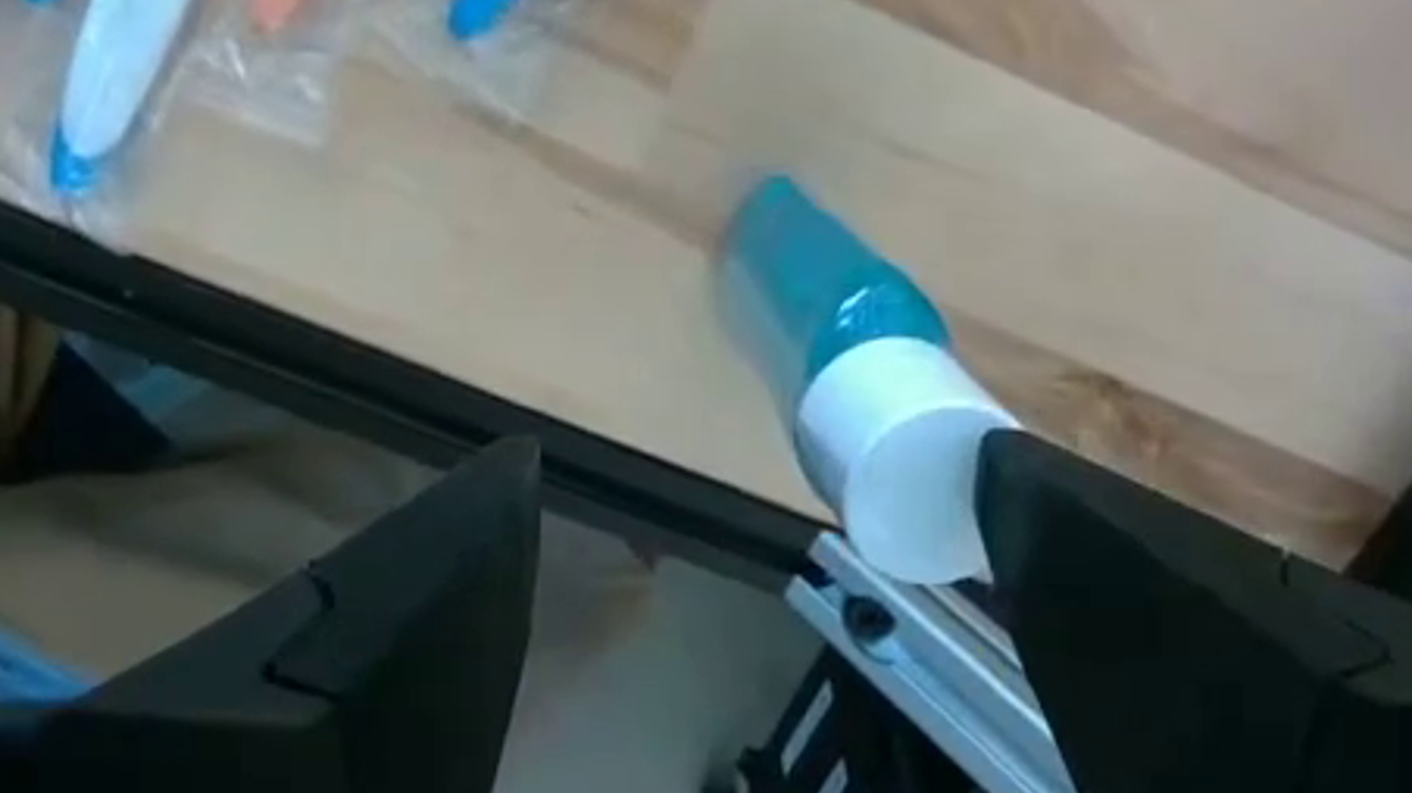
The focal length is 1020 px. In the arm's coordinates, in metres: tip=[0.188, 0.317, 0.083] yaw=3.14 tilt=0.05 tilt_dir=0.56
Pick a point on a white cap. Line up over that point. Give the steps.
White cap: at (863, 385)
Where the gripper would land: (771, 342)
Error right in the image: about 0.010 m
Error up in the image: about 0.004 m
Image right, in the arm's axes = (cos(yaw), sin(yaw)) = (cos(3.14), sin(3.14)) = (-1.000, 0.002)
Image up, in the arm's axes = (-sin(yaw), cos(yaw)) = (-0.002, -1.000)
Move = error right * image right + error up * image up = 0.010 * (-1.000, 0.002) + 0.004 * (-0.002, -1.000) = (-0.010, -0.004) m
Target = tip + move = (0.188, 0.317) + (-0.010, -0.004) = (0.178, 0.313) m
Distance to move = sqrt((-0.010)^2 + (-0.004)^2) = 0.011 m
Lined up before moving (within 0.02 m)? 0.011 < 0.02, so yes
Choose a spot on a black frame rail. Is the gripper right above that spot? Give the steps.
Black frame rail: at (254, 354)
Where the gripper would land: (771, 342)
Error right in the image: about -0.104 m
Error up in the image: about -0.029 m
Image right, in the arm's axes = (cos(yaw), sin(yaw)) = (cos(3.14), sin(3.14)) = (-1.000, 0.002)
Image up, in the arm's axes = (-sin(yaw), cos(yaw)) = (-0.002, -1.000)
Move = error right * image right + error up * image up = -0.104 * (-1.000, 0.002) + (-0.029) * (-0.002, -1.000) = (0.104, 0.029) m
Target = tip + move = (0.188, 0.317) + (0.104, 0.029) = (0.292, 0.346) m
Distance to move = sqrt(0.104^2 + 0.029^2) = 0.108 m
Lined up (within 0.02 m)? 0.108 >= 0.02, so no
